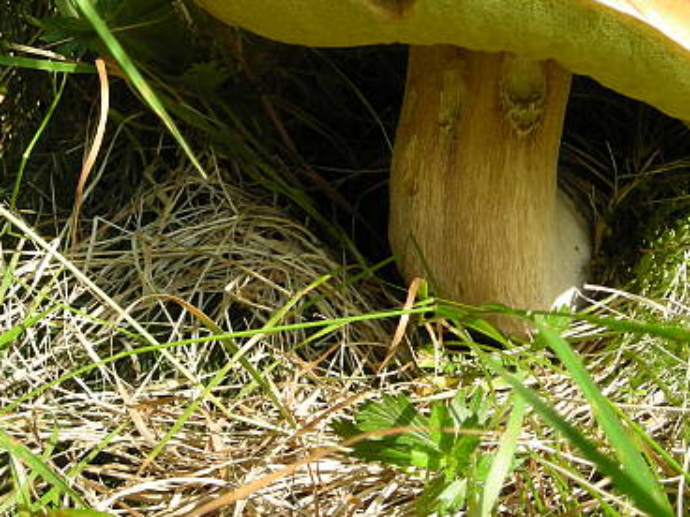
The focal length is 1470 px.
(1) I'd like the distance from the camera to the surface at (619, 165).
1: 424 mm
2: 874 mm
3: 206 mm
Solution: 1
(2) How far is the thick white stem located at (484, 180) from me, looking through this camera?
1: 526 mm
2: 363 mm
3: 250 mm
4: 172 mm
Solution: 2
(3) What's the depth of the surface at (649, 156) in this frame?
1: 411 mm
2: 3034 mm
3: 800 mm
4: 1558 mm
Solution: 1
